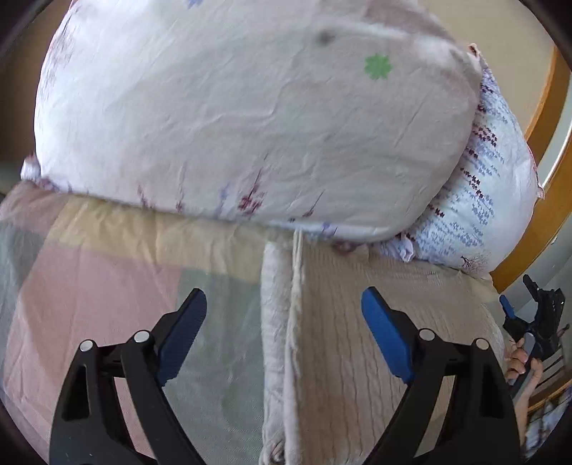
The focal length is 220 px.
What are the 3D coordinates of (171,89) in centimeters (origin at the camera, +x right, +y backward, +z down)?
(-7.5, -10.7, -9.6)

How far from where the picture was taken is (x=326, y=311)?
202 mm

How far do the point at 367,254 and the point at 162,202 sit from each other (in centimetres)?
25.2

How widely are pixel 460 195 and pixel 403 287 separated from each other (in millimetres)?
183

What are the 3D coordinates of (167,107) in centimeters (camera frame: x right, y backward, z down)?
(-8.1, -11.5, -8.7)

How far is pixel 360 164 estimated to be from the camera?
17.5cm

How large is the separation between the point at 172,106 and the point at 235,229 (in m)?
0.138

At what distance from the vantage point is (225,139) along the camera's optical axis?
0.463 feet

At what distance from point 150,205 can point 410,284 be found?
358 mm

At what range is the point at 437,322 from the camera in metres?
0.257

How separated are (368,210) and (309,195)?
0.072 meters

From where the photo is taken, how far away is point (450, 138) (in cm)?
16.6

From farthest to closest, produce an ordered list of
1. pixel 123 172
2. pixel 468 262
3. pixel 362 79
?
pixel 468 262 → pixel 123 172 → pixel 362 79

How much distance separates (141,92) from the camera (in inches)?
4.00

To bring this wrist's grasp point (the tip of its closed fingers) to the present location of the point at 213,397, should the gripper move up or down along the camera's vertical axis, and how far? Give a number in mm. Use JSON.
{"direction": "down", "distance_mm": 81}

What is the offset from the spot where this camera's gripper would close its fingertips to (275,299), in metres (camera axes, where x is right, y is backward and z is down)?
(-0.009, -0.058, 0.021)

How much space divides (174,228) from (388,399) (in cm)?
27.2

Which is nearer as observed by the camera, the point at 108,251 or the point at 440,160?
the point at 108,251

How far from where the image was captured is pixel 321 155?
0.535ft

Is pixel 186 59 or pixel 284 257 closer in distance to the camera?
pixel 186 59

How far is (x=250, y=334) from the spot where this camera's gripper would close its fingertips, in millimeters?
64

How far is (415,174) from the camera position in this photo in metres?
0.193

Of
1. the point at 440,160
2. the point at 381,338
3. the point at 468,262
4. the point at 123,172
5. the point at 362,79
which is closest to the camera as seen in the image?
the point at 381,338

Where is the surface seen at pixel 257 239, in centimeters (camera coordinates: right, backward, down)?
(-2.9, -22.7, 0.4)

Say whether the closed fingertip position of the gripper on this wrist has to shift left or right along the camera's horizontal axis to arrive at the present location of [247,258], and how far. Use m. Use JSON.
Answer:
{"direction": "left", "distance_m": 0.037}

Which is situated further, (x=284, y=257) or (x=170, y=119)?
(x=284, y=257)

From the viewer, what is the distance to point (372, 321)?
94mm
